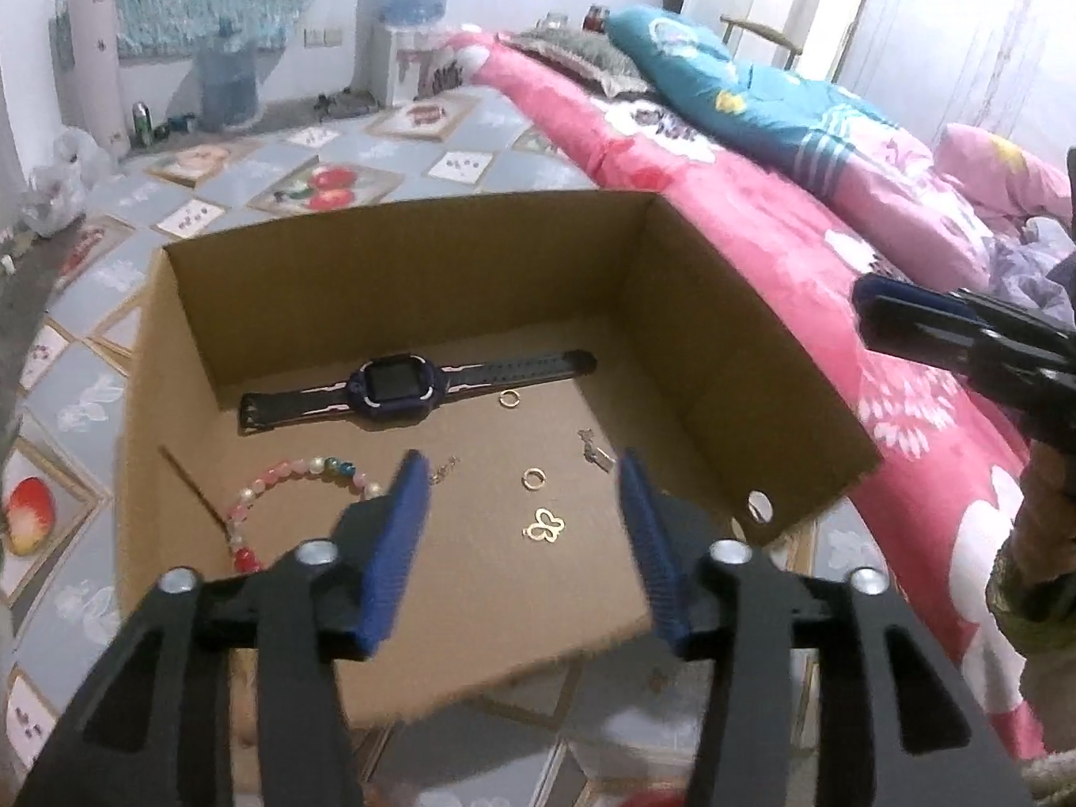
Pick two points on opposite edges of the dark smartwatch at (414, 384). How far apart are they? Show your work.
True size ≈ 4.4 cm
Edge pixels: (410, 353), (420, 422)
Size in the image = √((420 − 410)² + (422 − 353)²) = 70 px
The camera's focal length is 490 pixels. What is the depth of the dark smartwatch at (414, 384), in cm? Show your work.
Depth = focal length × true size / size in the image = 490 × 4.4 / 70 = 30.8 cm
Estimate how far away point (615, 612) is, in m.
0.228
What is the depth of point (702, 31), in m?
0.807
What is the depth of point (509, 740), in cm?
17.2
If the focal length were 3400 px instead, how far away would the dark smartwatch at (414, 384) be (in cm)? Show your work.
Depth = focal length × true size / size in the image = 3400 × 4.4 / 70 = 213.7 cm
